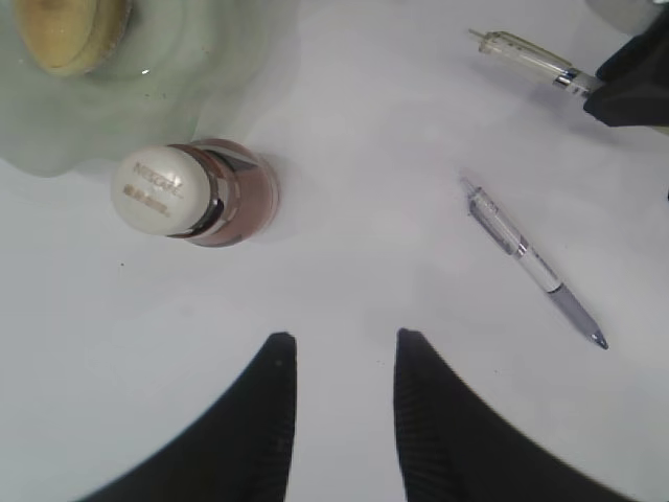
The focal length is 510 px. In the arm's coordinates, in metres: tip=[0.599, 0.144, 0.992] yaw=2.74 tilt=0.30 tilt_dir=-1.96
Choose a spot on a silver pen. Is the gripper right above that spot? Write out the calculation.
Silver pen: at (484, 209)
Going straight down, the gripper lands at: (341, 258)
Offset right in the picture ≈ 0.093 m
Offset up in the picture ≈ 0.033 m
Picture right, in the arm's axes = (cos(yaw), sin(yaw)) = (cos(2.74), sin(2.74)) = (-0.920, 0.391)
Picture up, in the arm's axes = (-sin(yaw), cos(yaw)) = (-0.391, -0.920)
Move = offset right × picture right + offset up × picture up = 0.093 × (-0.920, 0.391) + 0.033 × (-0.391, -0.920) = (-0.098, 0.006) m
Target = tip + move = (0.599, 0.144) + (-0.098, 0.006) = (0.501, 0.150) m
Distance to move = √((-0.098)² + 0.006²) = 0.098 m
Lined up (within 0.02 m)? 0.098 ≥ 0.02, so no
